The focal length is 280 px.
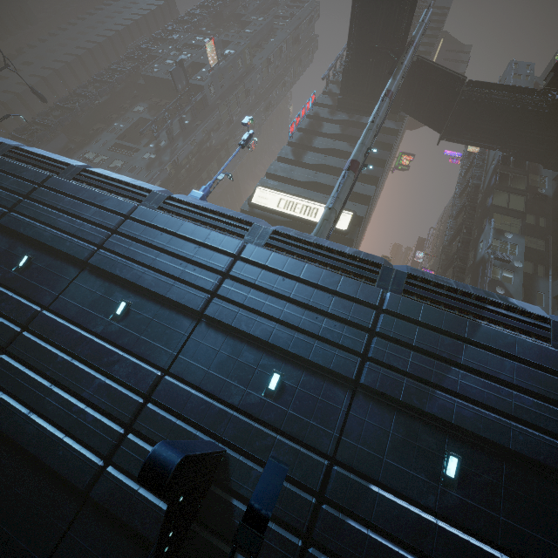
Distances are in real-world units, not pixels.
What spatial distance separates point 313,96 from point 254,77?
20883 millimetres

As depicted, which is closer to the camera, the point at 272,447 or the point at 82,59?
the point at 272,447

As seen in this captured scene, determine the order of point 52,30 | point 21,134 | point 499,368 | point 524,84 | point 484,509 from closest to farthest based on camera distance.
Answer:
point 484,509, point 499,368, point 524,84, point 21,134, point 52,30

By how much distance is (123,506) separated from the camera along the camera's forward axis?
25.1 ft

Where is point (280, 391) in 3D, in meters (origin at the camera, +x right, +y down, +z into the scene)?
(0.04, 3.67, 9.08)

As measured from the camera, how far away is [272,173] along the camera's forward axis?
31.3 meters

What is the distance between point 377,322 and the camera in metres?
10.2

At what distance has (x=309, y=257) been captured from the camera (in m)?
12.0

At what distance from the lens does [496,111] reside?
2594 cm

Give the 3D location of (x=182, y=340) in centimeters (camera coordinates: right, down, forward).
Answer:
(-351, 224, 1016)

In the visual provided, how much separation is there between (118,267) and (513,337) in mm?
14939

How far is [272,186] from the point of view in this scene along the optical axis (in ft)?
99.2

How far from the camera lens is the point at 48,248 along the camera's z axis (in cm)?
1276

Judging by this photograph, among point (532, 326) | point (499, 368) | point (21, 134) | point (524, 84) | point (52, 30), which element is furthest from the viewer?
point (52, 30)

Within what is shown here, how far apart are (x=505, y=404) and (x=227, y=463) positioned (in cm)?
838

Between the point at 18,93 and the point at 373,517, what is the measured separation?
76.5m

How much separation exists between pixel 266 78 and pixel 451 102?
42007mm

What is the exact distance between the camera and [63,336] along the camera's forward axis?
10297 millimetres

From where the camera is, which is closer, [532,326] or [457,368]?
[457,368]

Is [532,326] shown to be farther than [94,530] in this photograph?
Yes

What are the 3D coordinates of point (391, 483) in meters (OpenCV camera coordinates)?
(3.12, 5.65, 7.71)

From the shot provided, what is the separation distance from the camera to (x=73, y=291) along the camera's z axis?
1151 cm

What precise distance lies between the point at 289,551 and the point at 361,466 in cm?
272
